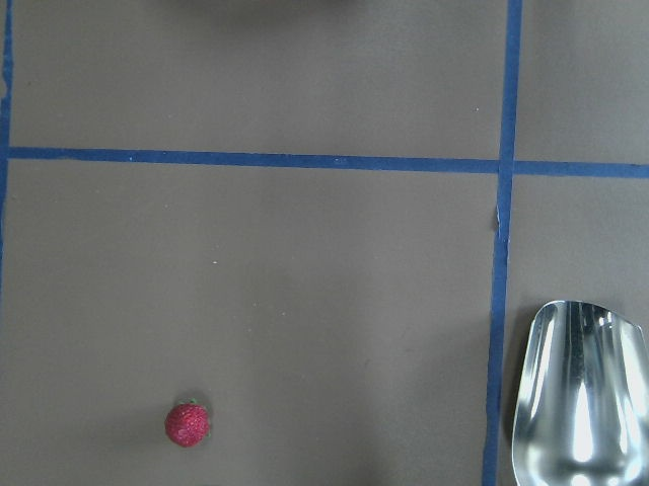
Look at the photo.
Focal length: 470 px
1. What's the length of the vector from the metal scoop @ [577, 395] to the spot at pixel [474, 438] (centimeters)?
7.9 cm
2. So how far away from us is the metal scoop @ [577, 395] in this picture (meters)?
0.319 m
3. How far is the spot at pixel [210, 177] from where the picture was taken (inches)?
14.5 in
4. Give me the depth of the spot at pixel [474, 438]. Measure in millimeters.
345 mm
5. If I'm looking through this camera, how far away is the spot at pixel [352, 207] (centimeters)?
35.5 cm
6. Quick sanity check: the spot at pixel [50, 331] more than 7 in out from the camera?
yes
